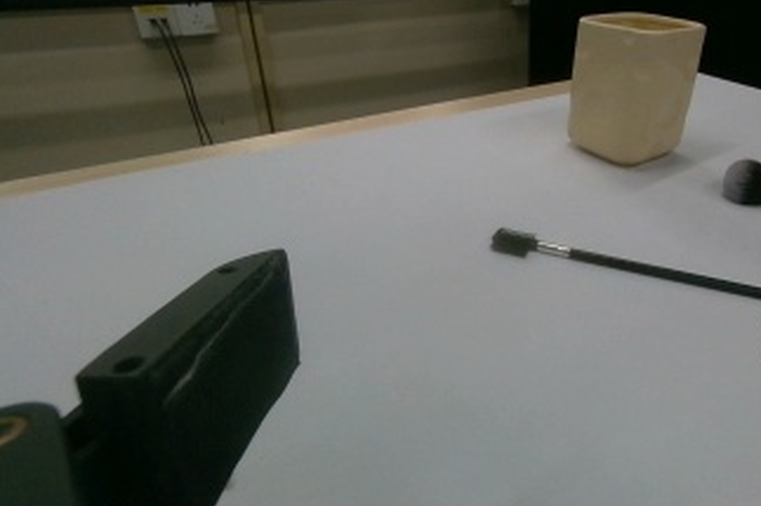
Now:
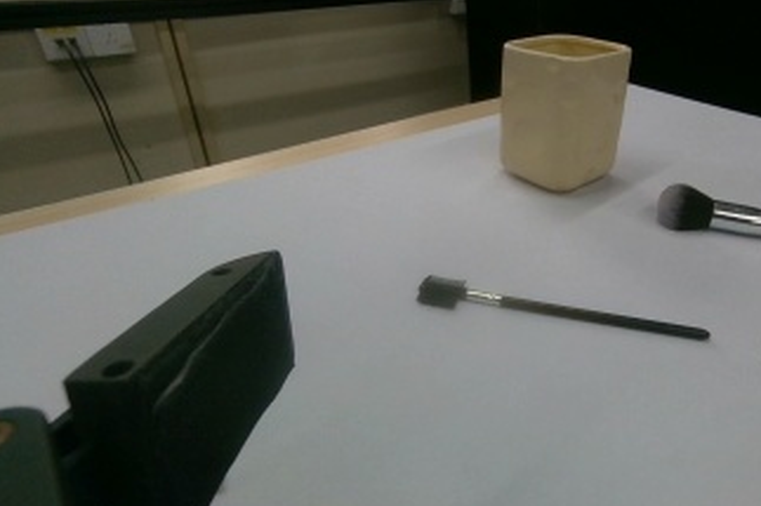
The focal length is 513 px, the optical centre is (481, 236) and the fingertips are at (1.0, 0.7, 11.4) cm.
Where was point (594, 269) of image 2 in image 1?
[659, 233]
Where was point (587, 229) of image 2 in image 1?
[652, 199]
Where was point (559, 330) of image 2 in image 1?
[625, 282]
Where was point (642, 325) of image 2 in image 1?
[708, 283]
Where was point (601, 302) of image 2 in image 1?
[667, 260]
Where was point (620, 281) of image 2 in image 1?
[685, 244]
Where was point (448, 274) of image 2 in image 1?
[519, 227]
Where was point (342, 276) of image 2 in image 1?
[417, 225]
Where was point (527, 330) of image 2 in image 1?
[594, 283]
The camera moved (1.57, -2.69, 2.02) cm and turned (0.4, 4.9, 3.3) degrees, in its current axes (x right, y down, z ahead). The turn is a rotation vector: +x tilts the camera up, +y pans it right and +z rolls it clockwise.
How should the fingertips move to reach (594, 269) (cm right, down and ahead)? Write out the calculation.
Match in image 1: (659, 233)
Lens distortion: small
With the camera's turn undone = (659, 233) rotated by (-0.4, -4.9, -3.3) degrees = (611, 228)
Disparity in y = 228 - 269 = -41 px
Pixels from centre = 228 - 236 = -8 px
Depth = (focal length × move down - pixels from centre × move ahead) / disparity = (513 × (-2.69) - (-8) × 2.02) / (-41) = (-1379.97 - (-16.16)) / (-41) = -1363.81 / (-41) = 33.3 cm
Right of the camera = (x - centre x) × depth / focal length = (594 - 481) × 33.3 / 513 = 7.3 cm
Down from the camera = (y - centre y) × depth / focal length = (269 - 236) × 33.3 / 513 = 2.1 cm
Offset = (right, down, depth) - fingertips = (7.3, 2.1, 33.3) - (1.0, 0.7, 11.4) = (6.3, 1.4, 21.9) cm
Would closing now pinch that exact spot? no
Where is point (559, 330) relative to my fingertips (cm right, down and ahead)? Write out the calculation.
Match in image 1: (625, 282)
Lens distortion: small
With the camera's turn undone = (625, 282) rotated by (-0.4, -4.9, -3.3) degrees = (581, 278)
Disparity in y = 278 - 330 = -52 px
Pixels from centre = 278 - 236 = 42 px
Depth = (focal length × move down - pixels from centre × move ahead) / disparity = (513 × (-2.69) - 42 × 2.02) / (-52) = (-1379.97 - 84.84) / (-52) = -1464.81 / (-52) = 28.2 cm
Right of the camera = (x - centre x) × depth / focal length = (559 - 481) × 28.2 / 513 = 4.3 cm
Down from the camera = (y - centre y) × depth / focal length = (330 - 236) × 28.2 / 513 = 5.2 cm
Offset = (right, down, depth) - fingertips = (4.3, 5.2, 28.2) - (1.0, 0.7, 11.4) = (3.3, 4.5, 16.8) cm
Would closing now pinch that exact spot? no
